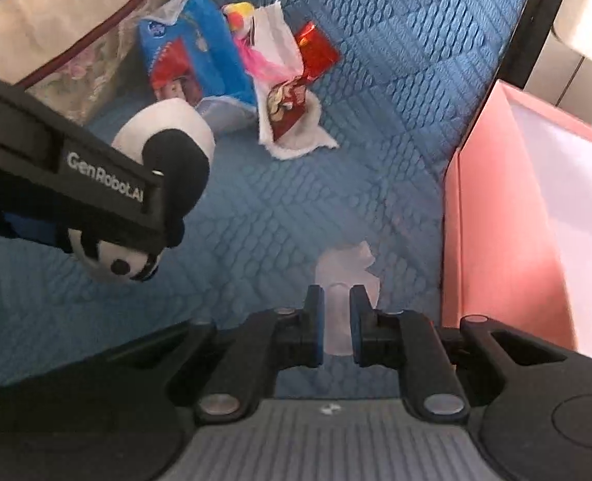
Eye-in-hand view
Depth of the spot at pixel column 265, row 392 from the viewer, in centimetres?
6.8 cm

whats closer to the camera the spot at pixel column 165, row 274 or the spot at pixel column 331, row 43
the spot at pixel column 165, row 274

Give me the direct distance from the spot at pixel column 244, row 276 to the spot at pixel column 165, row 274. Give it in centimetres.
6.2 cm

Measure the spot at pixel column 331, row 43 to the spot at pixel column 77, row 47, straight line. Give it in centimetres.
24.9 cm

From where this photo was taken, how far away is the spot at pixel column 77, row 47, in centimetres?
27.5 cm

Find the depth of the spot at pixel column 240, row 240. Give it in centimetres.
31.5 cm

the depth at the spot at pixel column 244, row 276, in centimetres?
29.7 cm

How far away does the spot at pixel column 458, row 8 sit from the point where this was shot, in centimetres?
27.0 cm

